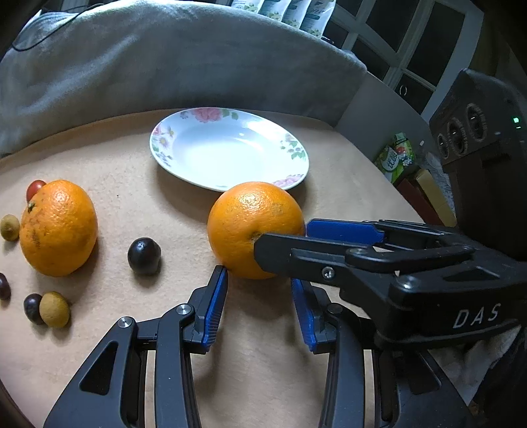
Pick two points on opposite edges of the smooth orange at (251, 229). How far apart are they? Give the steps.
Real size ≈ 5.4 cm
Opposite edges: (225, 266), (280, 188)
Size in the image = √((280 - 225)² + (266 - 188)²) = 95 px
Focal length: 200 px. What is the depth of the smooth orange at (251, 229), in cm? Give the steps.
Depth = focal length · real size / size in the image = 200 · 5.4 / 95 = 11.4 cm
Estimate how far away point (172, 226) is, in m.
0.156
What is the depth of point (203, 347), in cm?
6.4
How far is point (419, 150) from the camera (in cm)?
78.4
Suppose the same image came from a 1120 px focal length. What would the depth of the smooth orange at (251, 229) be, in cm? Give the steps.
Depth = focal length · real size / size in the image = 1120 · 5.4 / 95 = 63.7 cm
